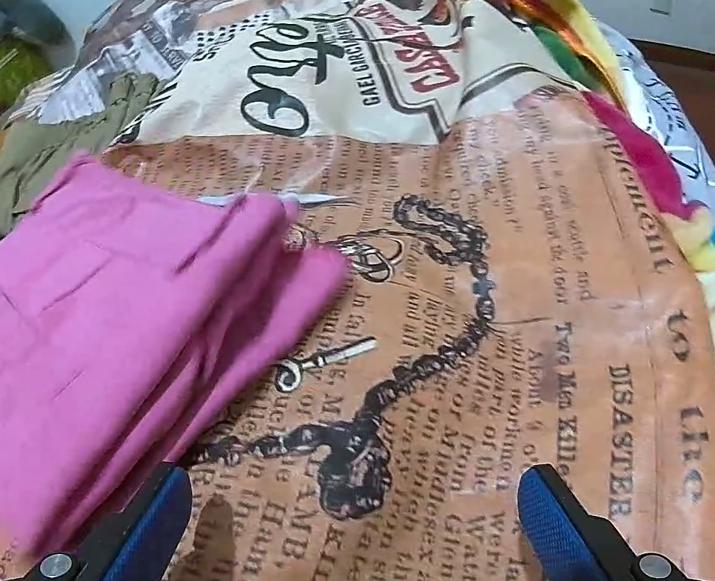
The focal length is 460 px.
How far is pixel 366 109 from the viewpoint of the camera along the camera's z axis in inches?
13.05

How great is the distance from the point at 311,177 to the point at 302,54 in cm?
13.4

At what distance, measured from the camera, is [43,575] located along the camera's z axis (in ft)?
0.18

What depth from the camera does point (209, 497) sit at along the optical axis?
124 millimetres

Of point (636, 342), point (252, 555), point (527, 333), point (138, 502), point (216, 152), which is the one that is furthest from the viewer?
point (216, 152)

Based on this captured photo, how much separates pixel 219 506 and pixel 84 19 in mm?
1871

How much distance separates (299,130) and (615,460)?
287 millimetres

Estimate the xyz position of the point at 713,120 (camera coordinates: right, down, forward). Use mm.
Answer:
(1179, -622, 1135)

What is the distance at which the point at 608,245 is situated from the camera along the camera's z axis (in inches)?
8.01

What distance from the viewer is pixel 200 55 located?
0.41 meters

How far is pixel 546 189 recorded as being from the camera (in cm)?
24.9

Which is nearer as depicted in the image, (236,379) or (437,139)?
(236,379)

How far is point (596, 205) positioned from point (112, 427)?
242 millimetres

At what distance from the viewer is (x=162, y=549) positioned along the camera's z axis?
82 millimetres

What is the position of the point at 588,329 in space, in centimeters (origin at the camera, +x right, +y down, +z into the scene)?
(10.2, 1.5, 18.5)

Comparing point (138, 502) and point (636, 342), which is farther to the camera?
point (636, 342)

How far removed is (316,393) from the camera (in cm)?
15.8

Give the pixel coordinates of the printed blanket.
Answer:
(516, 379)
